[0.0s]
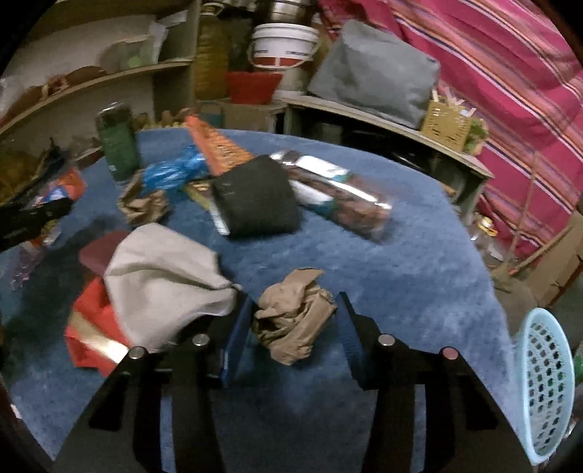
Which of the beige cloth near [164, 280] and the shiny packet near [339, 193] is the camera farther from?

shiny packet

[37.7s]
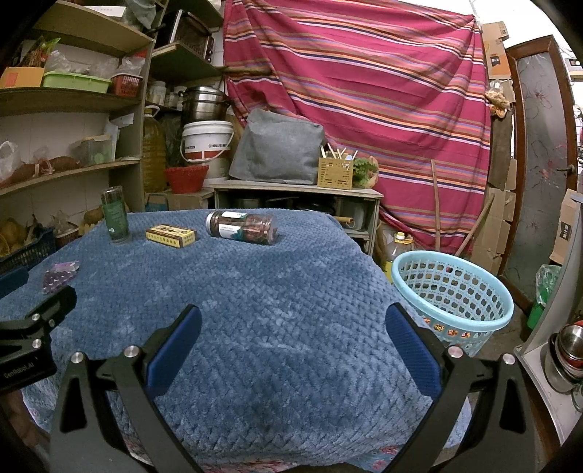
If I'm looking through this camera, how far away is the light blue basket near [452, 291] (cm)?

40.6

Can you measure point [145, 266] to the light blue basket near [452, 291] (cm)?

62.8

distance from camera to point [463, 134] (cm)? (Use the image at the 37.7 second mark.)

109.5

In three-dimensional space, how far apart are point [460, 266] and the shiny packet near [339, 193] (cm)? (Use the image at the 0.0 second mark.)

17.4

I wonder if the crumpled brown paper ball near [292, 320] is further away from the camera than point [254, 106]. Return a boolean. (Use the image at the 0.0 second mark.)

false

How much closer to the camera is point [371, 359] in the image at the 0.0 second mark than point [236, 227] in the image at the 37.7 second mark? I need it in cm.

37.4

